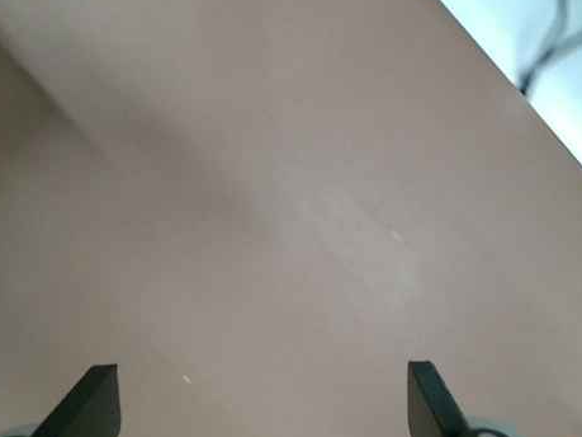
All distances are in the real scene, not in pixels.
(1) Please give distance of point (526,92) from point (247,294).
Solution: About 385 mm.
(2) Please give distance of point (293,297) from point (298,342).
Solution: About 50 mm.
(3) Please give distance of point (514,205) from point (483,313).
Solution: About 128 mm.
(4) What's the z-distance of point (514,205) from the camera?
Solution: About 555 mm.
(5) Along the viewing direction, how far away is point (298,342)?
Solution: About 551 mm.
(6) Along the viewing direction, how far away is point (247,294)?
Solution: About 540 mm.
